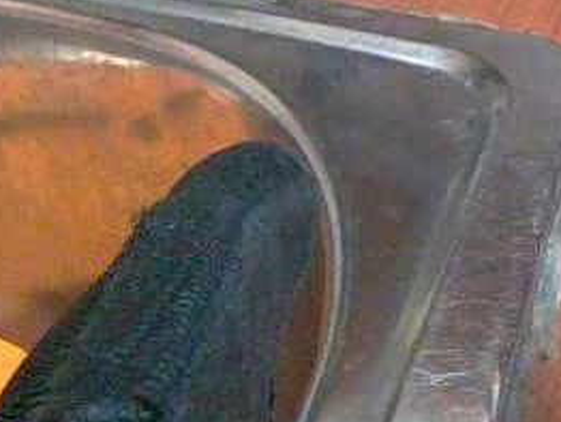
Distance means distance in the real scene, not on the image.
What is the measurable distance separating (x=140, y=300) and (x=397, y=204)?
117mm

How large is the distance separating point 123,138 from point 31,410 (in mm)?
207

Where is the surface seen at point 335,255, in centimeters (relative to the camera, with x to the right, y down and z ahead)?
(1.1, 0.9, 17.6)

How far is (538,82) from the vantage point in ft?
0.70

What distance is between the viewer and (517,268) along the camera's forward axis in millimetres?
165

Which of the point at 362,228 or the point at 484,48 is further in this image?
the point at 484,48

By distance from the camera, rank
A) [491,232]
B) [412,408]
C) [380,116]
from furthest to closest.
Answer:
1. [380,116]
2. [491,232]
3. [412,408]

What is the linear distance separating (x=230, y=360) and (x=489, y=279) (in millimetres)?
99

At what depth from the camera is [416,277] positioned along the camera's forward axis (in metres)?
0.17

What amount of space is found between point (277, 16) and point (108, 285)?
184 mm

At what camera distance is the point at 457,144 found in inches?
7.75

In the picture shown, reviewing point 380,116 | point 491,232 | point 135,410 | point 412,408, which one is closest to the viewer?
point 135,410

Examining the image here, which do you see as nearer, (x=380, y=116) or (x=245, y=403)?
(x=245, y=403)

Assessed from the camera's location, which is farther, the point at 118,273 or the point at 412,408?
the point at 412,408

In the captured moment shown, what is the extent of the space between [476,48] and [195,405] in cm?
17.9

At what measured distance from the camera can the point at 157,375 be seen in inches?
2.61

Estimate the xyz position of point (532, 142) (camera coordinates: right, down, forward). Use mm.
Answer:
(58, -16, 195)

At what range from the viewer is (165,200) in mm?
87

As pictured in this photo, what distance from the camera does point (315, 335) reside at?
0.16 m

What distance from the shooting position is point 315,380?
0.15m

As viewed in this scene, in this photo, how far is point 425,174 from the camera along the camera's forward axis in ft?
0.62

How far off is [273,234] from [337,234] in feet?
0.31

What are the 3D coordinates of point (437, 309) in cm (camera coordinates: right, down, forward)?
(2.9, 1.8, 16.0)
